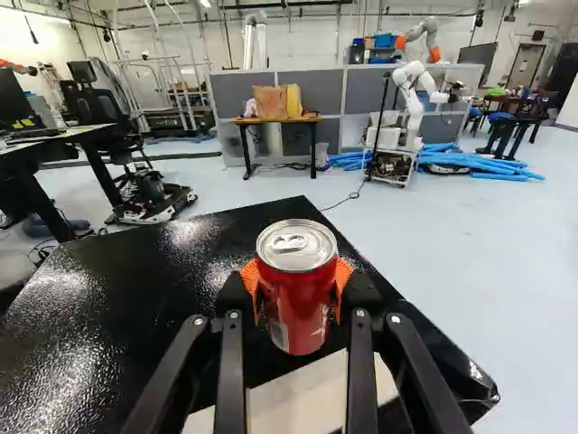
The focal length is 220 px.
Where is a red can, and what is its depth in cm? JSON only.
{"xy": [295, 255], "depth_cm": 13.7}
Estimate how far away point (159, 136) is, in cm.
491.3
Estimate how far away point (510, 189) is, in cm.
238.3
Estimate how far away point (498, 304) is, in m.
1.172
